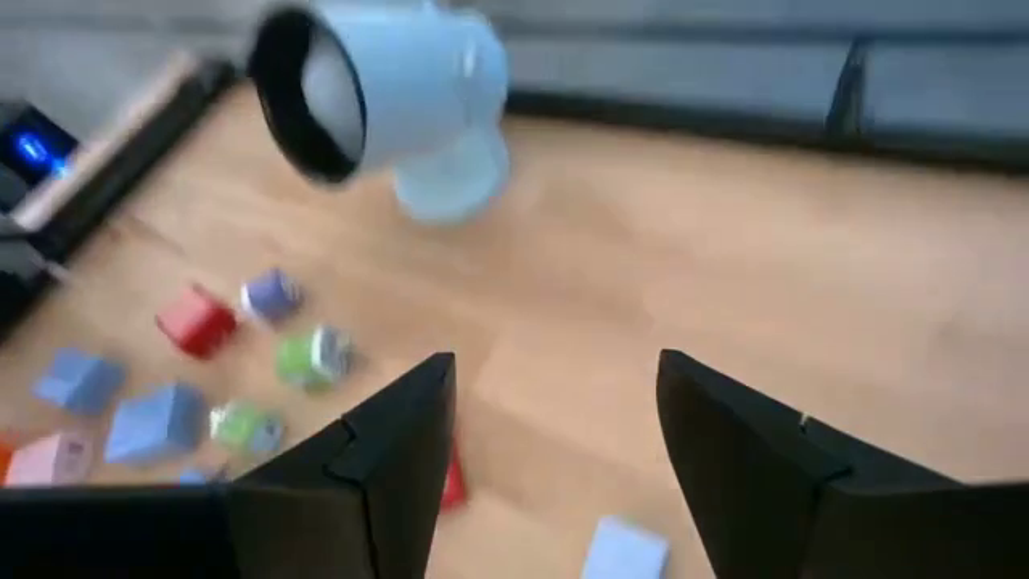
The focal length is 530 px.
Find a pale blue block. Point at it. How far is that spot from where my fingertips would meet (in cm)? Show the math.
Where the fingertips would meet: pixel (563, 375), depth ≈ 10.9 cm
Pale blue block: pixel (81, 383), depth ≈ 42.6 cm
Forward = object depth - fingertip depth = 42.6 - 10.9 = 31.7 cm
Right of the fingertips ≈ -36.5 cm
Down from the fingertips ≈ 6.2 cm
Total distance = √(forward² + right² + down²) = √(31.7² + (-36.5)² + 6.2²) = 48.7 cm
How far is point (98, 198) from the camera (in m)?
0.60
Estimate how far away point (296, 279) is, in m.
0.45
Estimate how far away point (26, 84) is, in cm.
287.7
